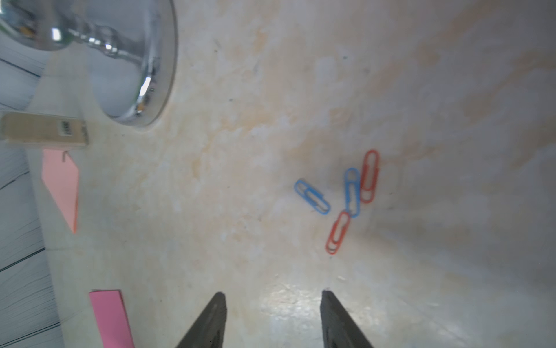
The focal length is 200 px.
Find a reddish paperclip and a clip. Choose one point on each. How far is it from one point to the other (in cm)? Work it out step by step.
Reddish paperclip: at (336, 243), depth ≈ 12.3 cm
Clip: at (304, 189), depth ≈ 13.0 cm
Gap across the image ≈ 3.7 cm
Depth gap = 13.0 − 12.3 = 0.7 cm
Total distance = √(gap across the image² + depth gap²) = √(3.7² + 0.7²) = 3.8 cm
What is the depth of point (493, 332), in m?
0.090
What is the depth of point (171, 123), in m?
0.196
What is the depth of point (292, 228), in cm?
13.9
